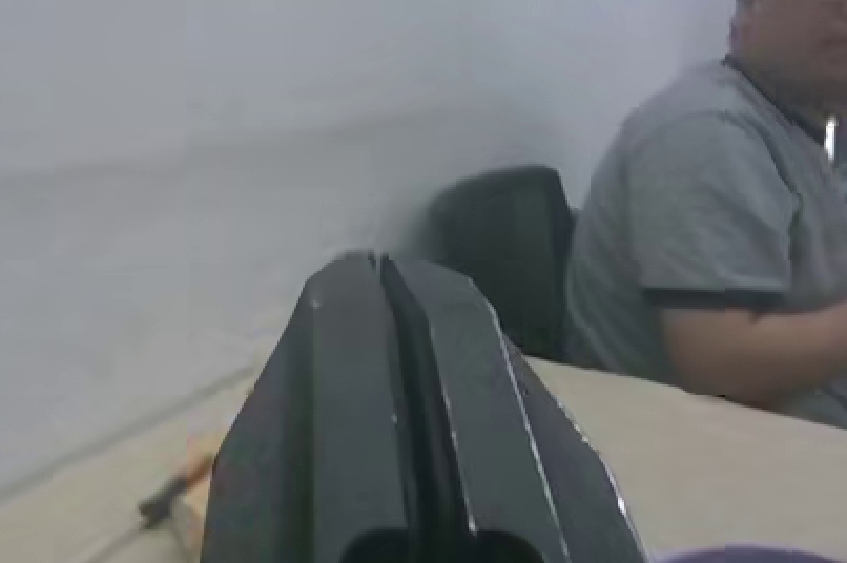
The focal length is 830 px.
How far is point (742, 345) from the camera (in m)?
0.842
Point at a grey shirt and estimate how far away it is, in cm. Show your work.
Pixel: (715, 206)
Opposite edges: (567, 285), (824, 155)
Apparent span = sqrt((824 - 567)^2 + (285 - 155)^2) = 288 px
Actual span ≈ 32.0 cm
Distance = focal length * actual span / apparent span = 830 * 32.0 / 288 = 92.2 cm
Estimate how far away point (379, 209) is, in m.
0.954
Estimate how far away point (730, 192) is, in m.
0.867
